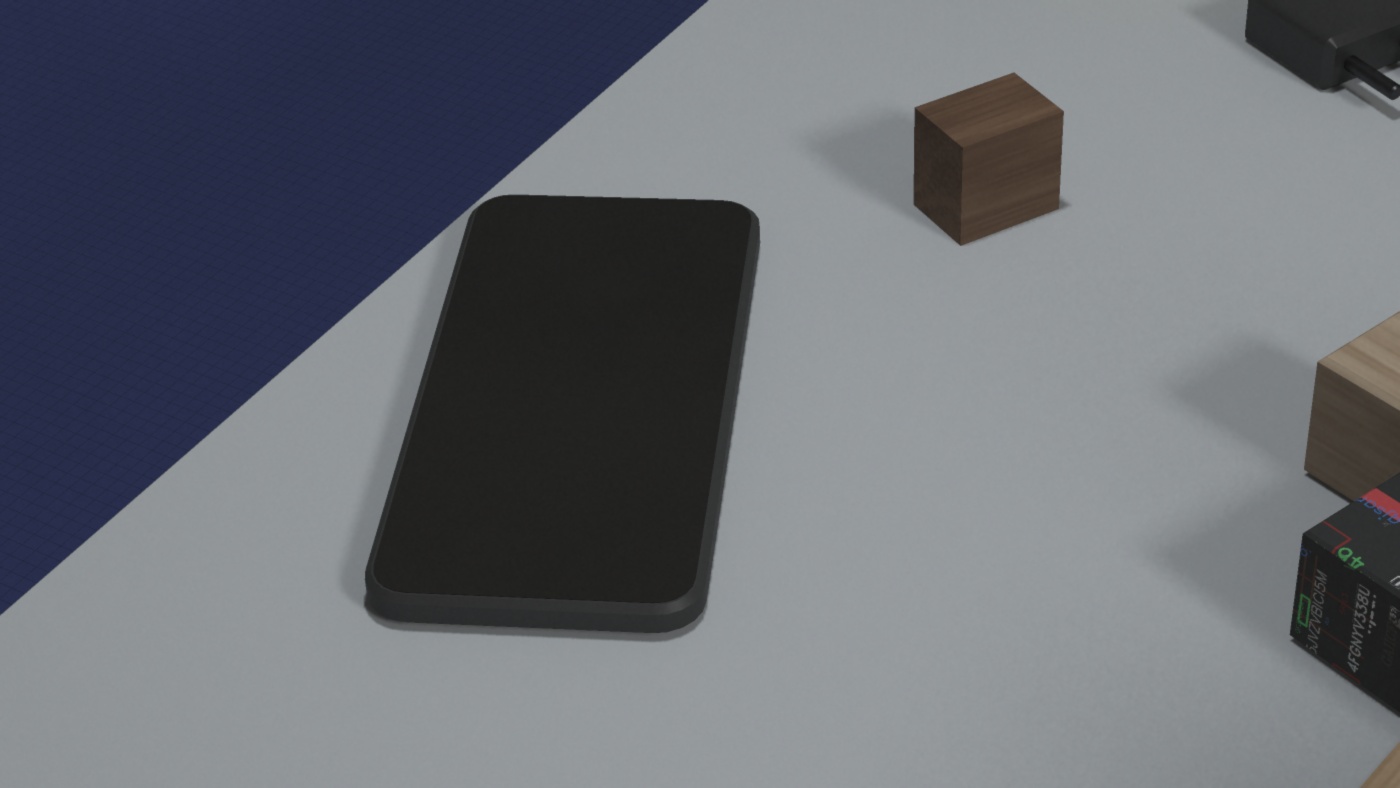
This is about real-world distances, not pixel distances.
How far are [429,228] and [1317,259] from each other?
152.5cm

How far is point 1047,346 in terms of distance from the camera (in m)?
0.647

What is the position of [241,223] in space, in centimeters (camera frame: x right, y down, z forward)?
(-35.8, -13.3, 216.5)

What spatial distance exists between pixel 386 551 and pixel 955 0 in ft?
0.887

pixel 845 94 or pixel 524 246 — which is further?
pixel 845 94

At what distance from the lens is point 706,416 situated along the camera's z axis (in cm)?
61.9

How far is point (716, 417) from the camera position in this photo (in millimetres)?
618

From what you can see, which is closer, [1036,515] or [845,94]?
[1036,515]

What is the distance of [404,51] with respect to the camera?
235.6 cm

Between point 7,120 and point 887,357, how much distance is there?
1.773m

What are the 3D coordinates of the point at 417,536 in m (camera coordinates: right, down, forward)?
(-0.060, 0.030, 0.591)

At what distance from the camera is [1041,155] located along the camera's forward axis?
677 millimetres

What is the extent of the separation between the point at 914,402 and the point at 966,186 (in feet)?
0.215

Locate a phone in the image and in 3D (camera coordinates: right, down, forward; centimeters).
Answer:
(572, 418), at (-2.9, 0.5, 62.0)

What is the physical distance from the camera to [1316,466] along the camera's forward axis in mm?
603

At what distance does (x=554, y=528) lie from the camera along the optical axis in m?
0.591

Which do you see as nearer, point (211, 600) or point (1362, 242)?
point (211, 600)

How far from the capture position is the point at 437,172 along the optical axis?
2210 mm
